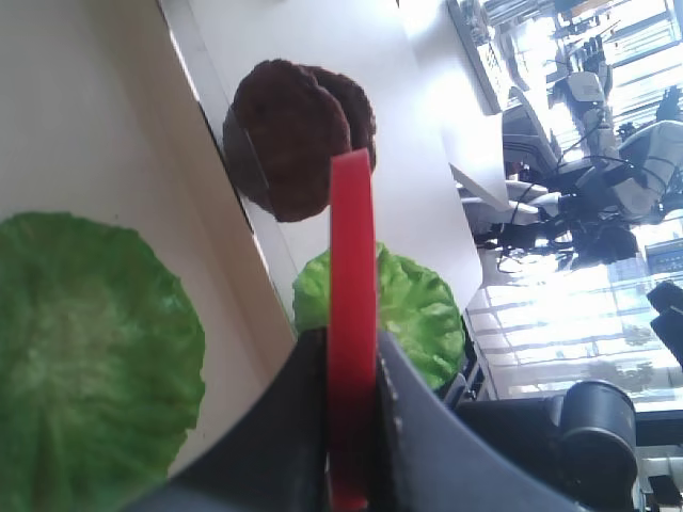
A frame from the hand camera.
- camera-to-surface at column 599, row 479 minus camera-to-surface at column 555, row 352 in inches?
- Something like -135 inches.
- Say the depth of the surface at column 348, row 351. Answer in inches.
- 4 inches from the camera.
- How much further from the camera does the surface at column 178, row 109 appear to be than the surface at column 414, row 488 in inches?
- Something like 9 inches.
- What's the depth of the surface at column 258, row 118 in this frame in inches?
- Roughly 12 inches.
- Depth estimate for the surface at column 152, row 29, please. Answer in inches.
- The camera is 11 inches from the surface at column 152, row 29.
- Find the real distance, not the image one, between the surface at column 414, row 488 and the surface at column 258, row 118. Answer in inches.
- Just about 10 inches.
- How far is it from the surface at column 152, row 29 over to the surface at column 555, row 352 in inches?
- ~160 inches
